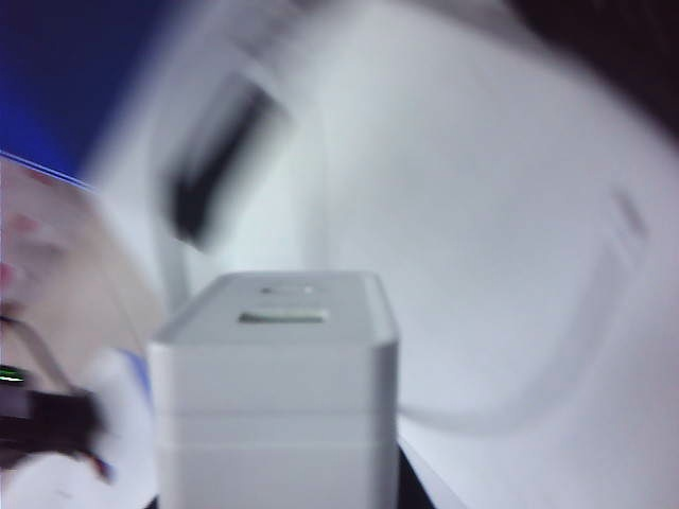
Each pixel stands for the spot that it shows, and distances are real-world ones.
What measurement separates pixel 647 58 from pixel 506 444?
22.2cm

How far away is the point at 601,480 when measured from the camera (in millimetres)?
245

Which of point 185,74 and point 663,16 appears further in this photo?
point 185,74

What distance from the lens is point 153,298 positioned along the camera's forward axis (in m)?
0.51

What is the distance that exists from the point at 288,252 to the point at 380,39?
0.18 m

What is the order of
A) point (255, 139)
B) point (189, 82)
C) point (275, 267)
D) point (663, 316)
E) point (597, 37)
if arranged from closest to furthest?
point (663, 316) < point (597, 37) < point (275, 267) < point (255, 139) < point (189, 82)

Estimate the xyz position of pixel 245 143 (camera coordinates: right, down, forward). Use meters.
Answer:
(-0.099, -0.108, 0.477)

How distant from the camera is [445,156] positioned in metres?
0.33

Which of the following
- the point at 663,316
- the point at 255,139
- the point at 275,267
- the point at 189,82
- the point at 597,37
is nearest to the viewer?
the point at 663,316

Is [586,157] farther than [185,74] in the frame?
No

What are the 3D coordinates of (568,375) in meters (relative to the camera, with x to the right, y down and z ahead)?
(0.120, 0.066, 0.262)

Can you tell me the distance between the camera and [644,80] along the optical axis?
25.9cm

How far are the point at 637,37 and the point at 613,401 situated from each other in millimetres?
193

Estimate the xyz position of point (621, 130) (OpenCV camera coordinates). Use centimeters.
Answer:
(15.3, -6.8, 27.0)

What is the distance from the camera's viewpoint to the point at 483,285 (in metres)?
0.30

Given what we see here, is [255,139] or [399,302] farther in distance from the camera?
[255,139]

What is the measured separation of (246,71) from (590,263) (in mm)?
387

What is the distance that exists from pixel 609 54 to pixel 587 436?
0.21m

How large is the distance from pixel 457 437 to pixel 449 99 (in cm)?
21.9

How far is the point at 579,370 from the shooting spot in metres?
0.26

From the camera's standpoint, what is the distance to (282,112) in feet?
1.48

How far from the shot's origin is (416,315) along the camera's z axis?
31.5 centimetres

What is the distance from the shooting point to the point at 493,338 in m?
0.29
